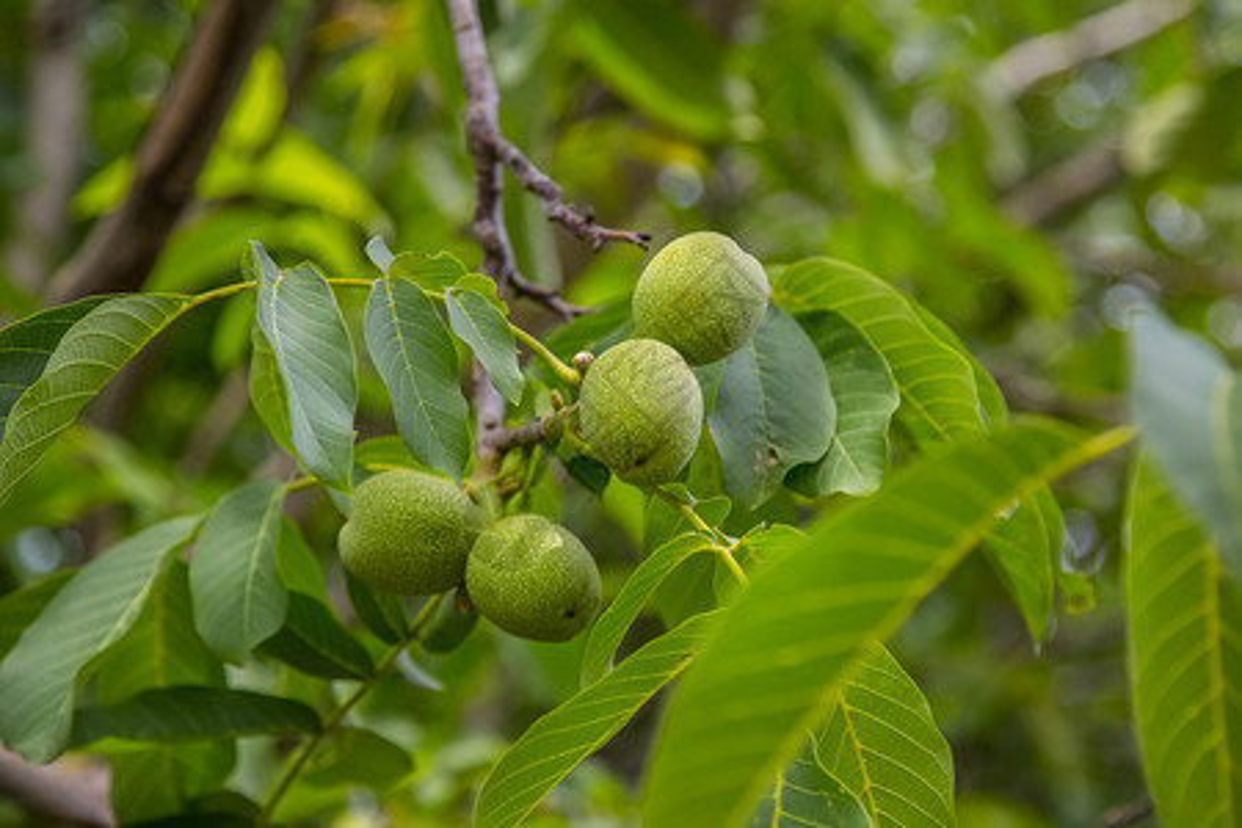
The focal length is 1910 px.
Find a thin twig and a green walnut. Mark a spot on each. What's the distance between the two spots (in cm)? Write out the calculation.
Thin twig: pixel (558, 202), depth ≈ 66.0 cm
Green walnut: pixel (641, 412), depth ≈ 55.8 cm
Gap in the image plane ≈ 7.7 cm
Depth gap = 66.0 - 55.8 = 10.2 cm
Total distance = √(gap in the image plane² + depth gap²) = √(7.7² + 10.2²) = 12.8 cm
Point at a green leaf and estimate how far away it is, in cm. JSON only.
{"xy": [934, 401], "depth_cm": 62.1}
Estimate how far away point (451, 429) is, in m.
0.570
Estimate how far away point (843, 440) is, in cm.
61.2
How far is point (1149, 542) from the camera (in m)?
0.452
